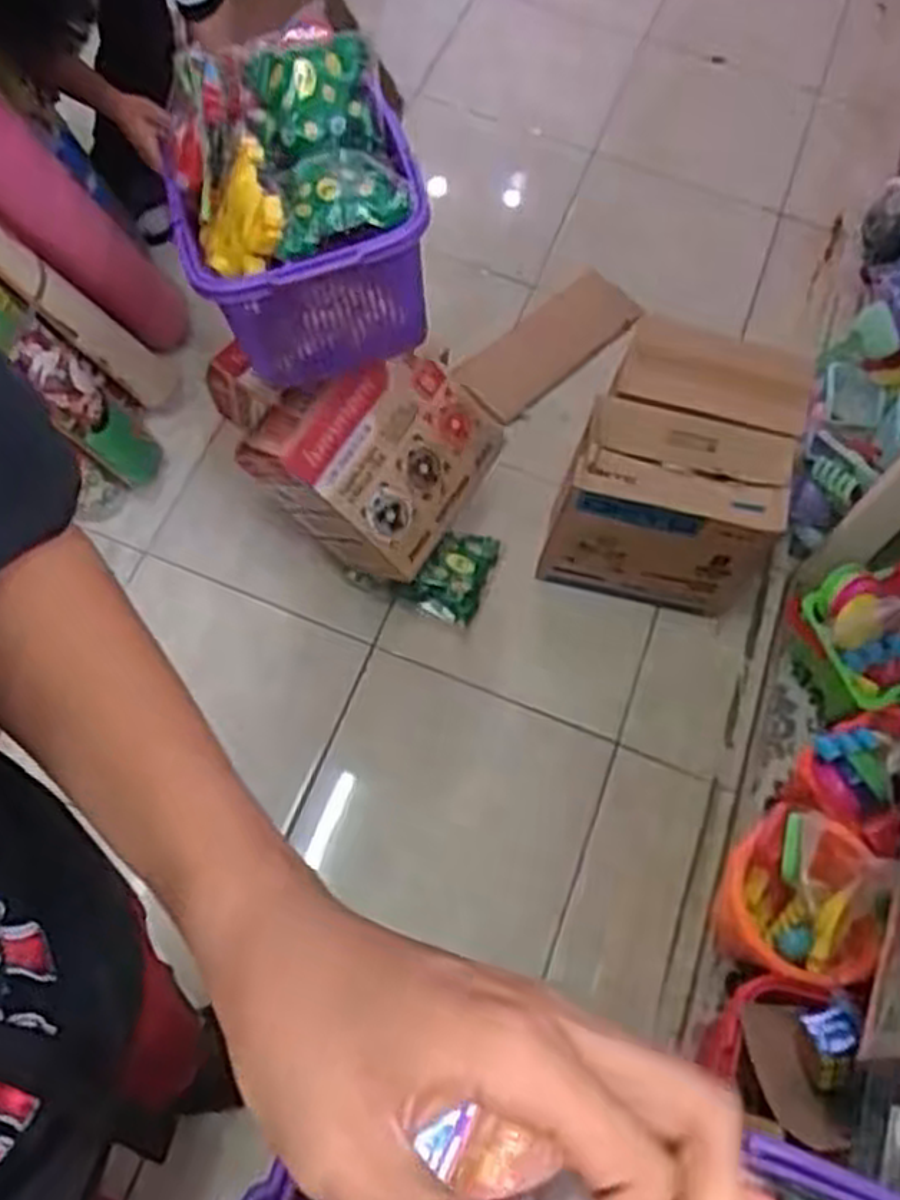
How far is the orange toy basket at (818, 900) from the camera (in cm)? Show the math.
Edge pixels: (721, 875), (885, 928)
Physical size ≈ 20.0 cm
Apparent size = √((885 − 721)² + (928 − 875)²) = 172 px
Focal length ≈ 1060 px
Distance = focal length × physical size / apparent size = 1060 × 20.0 / 172 = 123.3 cm
